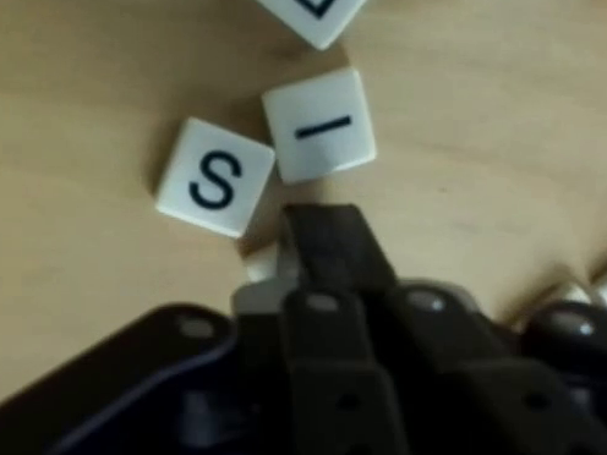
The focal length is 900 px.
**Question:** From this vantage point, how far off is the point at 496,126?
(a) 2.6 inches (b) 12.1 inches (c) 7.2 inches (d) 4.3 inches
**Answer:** (c)

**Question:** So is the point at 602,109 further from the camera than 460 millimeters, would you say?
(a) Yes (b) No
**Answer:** (b)

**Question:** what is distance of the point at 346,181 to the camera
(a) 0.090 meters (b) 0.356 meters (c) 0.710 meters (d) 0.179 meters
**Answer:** (d)

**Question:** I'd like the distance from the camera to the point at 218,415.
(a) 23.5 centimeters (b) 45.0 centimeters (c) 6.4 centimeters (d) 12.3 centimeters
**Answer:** (d)

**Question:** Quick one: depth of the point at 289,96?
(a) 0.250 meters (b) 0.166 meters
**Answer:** (b)

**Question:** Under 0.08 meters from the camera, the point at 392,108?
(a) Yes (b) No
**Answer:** (b)

